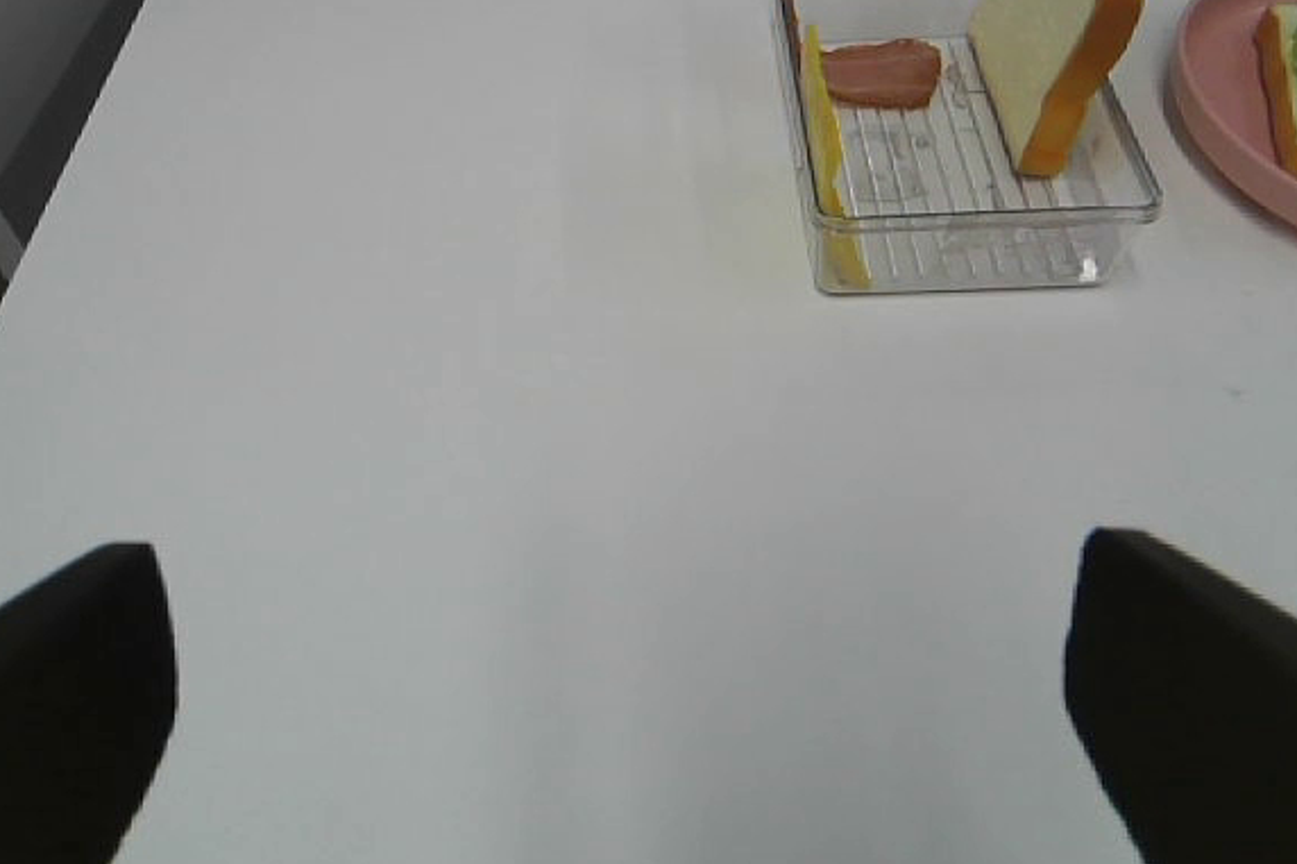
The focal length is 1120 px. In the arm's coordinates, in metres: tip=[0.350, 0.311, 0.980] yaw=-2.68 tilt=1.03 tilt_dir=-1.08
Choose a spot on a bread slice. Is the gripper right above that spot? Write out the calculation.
Bread slice: at (1060, 7)
Where the gripper would land: below the image
Error right in the image ~ 0.181 m
Error up in the image ~ 0.347 m
Image right, in the arm's axes = (cos(yaw), sin(yaw)) = (cos(-2.68), sin(-2.68)) = (-0.895, -0.445)
Image up, in the arm's axes = (-sin(yaw), cos(yaw)) = (0.445, -0.895)
Move = error right * image right + error up * image up = 0.181 * (-0.895, -0.445) + 0.347 * (0.445, -0.895) = (-0.008, -0.391) m
Target = tip + move = (0.350, 0.311) + (-0.008, -0.391) = (0.342, -0.080) m
Distance to move = sqrt((-0.008)**2 + (-0.391)**2) = 0.391 m
Lined up (within 0.02 m)? 0.391 >= 0.02, so no
